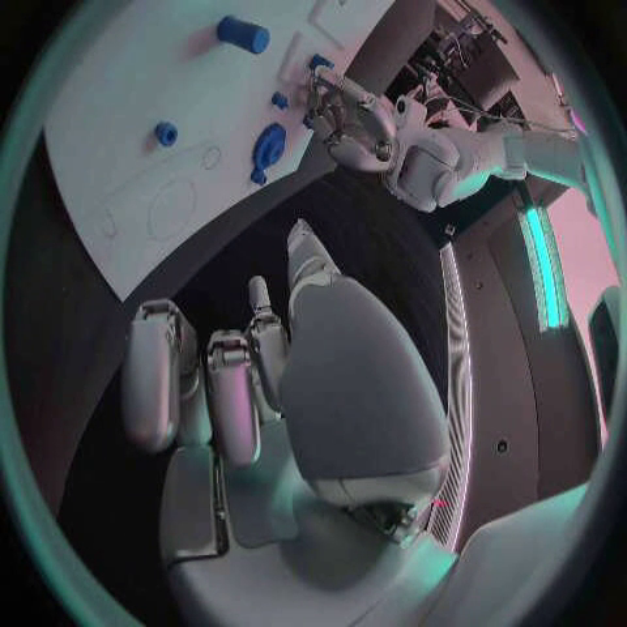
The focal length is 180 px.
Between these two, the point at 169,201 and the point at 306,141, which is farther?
the point at 306,141

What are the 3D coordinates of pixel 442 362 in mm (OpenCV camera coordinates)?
(1195, 354, 1285)

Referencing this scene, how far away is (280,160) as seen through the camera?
0.924 feet

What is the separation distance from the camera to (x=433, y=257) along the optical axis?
1955mm

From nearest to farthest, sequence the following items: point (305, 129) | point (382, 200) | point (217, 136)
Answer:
1. point (217, 136)
2. point (305, 129)
3. point (382, 200)

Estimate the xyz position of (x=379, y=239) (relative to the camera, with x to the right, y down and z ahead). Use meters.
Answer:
(0.595, -0.492, 1.360)

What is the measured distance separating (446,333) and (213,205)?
2032 mm

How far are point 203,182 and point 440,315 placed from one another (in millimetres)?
2045

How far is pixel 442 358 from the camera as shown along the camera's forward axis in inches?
51.23

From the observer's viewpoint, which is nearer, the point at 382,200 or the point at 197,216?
the point at 197,216

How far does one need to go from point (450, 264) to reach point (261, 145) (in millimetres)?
2767

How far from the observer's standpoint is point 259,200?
337 mm

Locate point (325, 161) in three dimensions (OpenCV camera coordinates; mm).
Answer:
(60, -412, 513)

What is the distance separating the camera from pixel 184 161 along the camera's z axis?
0.12m

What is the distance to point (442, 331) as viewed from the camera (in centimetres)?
145.0

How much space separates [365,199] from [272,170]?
1513 millimetres

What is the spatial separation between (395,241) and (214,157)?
1693mm

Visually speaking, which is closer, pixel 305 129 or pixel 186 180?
pixel 186 180

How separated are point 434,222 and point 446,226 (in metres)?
0.21

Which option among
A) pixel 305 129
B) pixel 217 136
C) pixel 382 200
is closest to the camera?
pixel 217 136

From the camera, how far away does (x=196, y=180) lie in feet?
0.50

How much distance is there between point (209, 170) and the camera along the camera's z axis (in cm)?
16.0

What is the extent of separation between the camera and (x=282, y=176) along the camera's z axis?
350 millimetres
